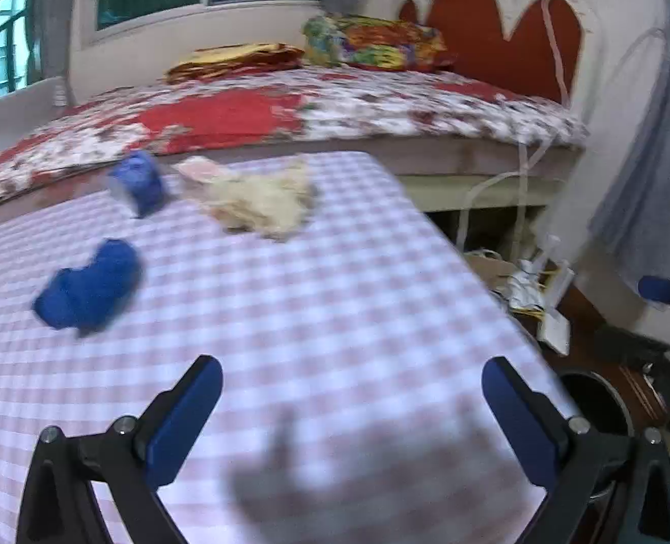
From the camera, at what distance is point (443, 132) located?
1.778 ft

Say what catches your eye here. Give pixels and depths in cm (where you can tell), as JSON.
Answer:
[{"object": "lilac checked tablecloth", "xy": [307, 310], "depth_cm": 24.0}, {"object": "curtain", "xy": [664, 142]}, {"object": "red floral quilt", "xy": [338, 106], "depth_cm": 49.7}, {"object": "crumpled blue wad", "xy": [91, 287], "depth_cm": 20.5}, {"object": "crumpled cream paper wad", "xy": [261, 203], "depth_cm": 29.0}]

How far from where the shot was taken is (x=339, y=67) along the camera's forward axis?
1.111 meters

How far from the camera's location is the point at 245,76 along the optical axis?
0.818 meters

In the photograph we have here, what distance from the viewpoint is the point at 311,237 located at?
312 millimetres

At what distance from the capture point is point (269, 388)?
18.9 cm

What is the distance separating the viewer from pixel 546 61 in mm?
648

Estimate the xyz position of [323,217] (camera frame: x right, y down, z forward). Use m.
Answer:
(-0.013, -0.060, 0.340)

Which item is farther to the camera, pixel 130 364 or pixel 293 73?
pixel 293 73

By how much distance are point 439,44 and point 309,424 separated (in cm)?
151.9

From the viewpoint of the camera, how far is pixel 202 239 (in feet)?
1.015

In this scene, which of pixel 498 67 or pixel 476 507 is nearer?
pixel 476 507

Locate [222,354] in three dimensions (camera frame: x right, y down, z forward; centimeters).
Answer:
(-8.1, 5.9, 20.7)

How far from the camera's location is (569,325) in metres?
0.774

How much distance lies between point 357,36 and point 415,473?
1469 mm

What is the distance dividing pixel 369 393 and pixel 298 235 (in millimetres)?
180

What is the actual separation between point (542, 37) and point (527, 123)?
45.7cm

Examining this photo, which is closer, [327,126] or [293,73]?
[327,126]
